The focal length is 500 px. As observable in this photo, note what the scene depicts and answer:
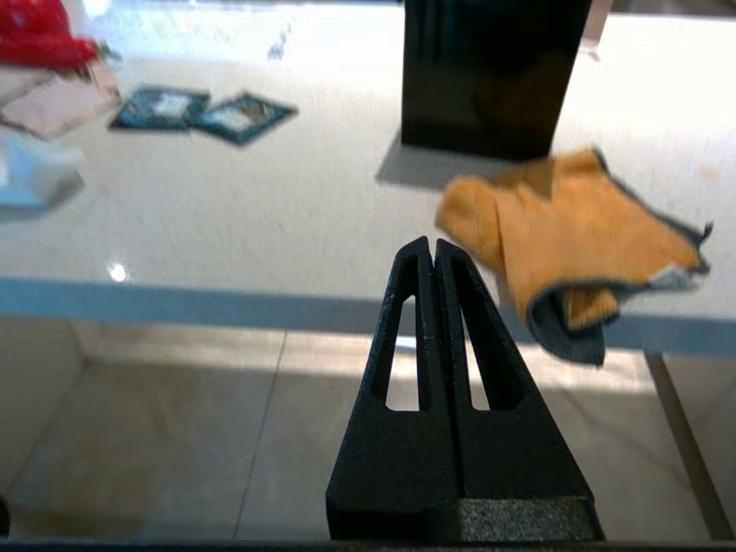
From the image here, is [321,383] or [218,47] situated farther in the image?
[321,383]

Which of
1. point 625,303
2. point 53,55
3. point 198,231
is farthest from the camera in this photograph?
point 53,55

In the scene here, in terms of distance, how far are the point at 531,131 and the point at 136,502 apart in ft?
3.41

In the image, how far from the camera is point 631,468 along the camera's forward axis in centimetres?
103.4

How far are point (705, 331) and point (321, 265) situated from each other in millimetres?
251

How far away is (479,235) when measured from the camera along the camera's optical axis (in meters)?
0.34

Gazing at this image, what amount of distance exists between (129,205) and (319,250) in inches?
5.80

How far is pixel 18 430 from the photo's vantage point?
1064mm

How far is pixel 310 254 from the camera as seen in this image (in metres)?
0.34

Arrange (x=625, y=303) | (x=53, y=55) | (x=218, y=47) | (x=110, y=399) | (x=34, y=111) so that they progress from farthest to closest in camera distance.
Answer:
(x=110, y=399)
(x=218, y=47)
(x=53, y=55)
(x=34, y=111)
(x=625, y=303)

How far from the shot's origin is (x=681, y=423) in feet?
3.53

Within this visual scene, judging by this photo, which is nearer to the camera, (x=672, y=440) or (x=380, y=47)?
(x=380, y=47)

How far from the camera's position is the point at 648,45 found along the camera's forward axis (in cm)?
60.9

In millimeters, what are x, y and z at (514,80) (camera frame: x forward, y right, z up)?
(384, 114, 151)

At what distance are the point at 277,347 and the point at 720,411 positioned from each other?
3.211ft

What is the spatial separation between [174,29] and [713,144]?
637mm

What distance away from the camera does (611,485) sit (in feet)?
3.33

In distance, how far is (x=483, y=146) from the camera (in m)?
0.43

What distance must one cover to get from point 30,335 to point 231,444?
1.577ft

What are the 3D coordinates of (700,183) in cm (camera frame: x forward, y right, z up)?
(40.2, 27.7, 7.7)

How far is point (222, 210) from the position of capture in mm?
370

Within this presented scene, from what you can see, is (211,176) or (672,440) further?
(672,440)

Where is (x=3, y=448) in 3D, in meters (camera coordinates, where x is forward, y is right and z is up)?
(1.038, -0.742, -0.353)
